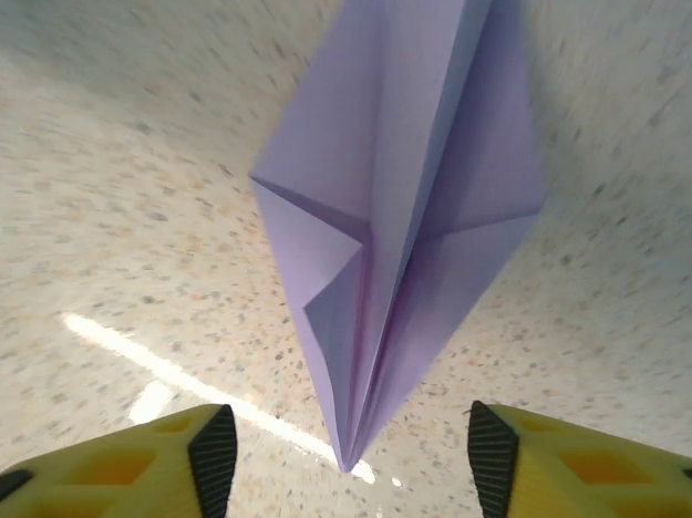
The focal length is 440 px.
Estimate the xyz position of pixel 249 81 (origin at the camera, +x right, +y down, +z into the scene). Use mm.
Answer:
(-41, -75, 184)

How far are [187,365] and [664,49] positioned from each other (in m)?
0.242

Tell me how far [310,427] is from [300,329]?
0.046m

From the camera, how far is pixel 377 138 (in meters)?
0.183

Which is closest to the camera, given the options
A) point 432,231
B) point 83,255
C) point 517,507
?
point 517,507

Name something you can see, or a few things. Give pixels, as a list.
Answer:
- paper plane [403,184]

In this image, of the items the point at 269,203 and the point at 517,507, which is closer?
the point at 517,507

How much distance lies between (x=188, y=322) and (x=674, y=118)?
224 millimetres

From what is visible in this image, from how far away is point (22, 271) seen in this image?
192mm

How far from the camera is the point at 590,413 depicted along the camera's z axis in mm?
187

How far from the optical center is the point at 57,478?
6.1 cm

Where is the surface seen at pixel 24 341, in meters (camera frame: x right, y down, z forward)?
(-0.146, 0.037, 0.194)

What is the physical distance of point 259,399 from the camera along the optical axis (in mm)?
192

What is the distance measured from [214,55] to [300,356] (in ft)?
0.441

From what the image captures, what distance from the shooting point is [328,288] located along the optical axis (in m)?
0.186

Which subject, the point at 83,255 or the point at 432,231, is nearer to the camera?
the point at 432,231

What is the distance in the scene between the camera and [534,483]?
2.52 inches

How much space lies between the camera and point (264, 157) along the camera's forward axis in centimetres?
18.6
